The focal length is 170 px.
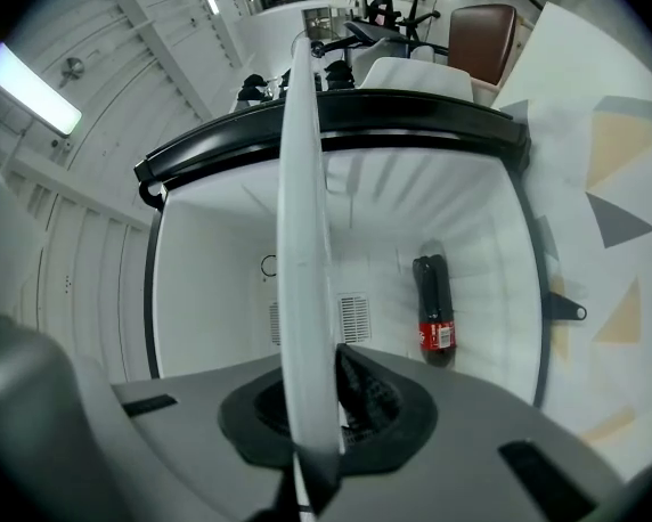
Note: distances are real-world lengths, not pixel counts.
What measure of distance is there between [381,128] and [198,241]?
255 mm

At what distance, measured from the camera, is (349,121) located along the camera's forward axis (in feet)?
0.41

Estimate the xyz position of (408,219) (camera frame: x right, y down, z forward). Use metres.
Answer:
(0.134, -0.068, 0.260)

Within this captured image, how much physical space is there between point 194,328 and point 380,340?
0.30m

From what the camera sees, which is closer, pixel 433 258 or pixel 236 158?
pixel 236 158

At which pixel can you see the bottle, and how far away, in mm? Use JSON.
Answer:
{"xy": [432, 304], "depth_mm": 254}

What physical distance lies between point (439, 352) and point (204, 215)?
41.5cm

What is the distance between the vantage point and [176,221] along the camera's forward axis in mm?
174

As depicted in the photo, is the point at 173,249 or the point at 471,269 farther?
the point at 471,269

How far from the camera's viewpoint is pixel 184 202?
0.17 m

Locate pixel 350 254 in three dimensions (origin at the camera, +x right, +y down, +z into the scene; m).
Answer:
(0.047, -0.012, 0.328)

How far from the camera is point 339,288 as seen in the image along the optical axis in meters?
0.32

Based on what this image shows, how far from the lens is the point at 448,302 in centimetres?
24.9

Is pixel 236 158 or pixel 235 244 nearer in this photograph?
pixel 236 158

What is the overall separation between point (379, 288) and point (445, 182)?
20.9 cm

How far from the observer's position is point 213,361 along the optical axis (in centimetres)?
20.3

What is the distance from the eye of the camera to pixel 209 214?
0.21 m

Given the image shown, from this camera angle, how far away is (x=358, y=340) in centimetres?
30.0
